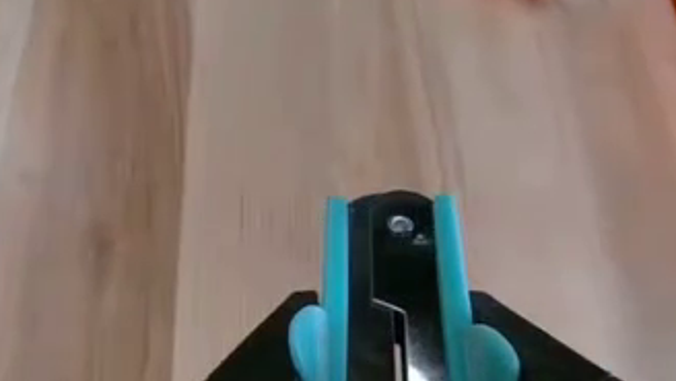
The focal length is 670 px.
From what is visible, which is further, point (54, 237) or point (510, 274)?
point (510, 274)

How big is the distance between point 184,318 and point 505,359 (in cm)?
9.8

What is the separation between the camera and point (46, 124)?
0.548ft

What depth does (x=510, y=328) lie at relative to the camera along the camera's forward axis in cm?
8.9

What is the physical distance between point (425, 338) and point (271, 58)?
0.432ft

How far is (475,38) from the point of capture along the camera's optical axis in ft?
0.811

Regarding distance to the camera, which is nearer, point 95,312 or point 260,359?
point 260,359

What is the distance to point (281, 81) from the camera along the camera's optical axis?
0.203 meters

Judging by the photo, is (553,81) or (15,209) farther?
(553,81)

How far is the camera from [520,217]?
21.6 centimetres

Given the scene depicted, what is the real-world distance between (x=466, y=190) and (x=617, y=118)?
8.6 cm

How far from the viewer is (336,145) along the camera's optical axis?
0.200 meters

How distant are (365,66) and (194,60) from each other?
0.057m

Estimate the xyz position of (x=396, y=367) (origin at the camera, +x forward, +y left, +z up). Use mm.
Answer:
(89, -8, -24)

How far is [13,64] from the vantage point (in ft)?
0.561

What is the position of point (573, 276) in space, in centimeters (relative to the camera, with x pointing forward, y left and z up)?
(21.3, -7.5, -2.8)

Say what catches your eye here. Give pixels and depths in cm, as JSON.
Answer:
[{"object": "teal staple remover", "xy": [386, 347], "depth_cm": 9.1}]

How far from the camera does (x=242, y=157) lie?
0.185 meters
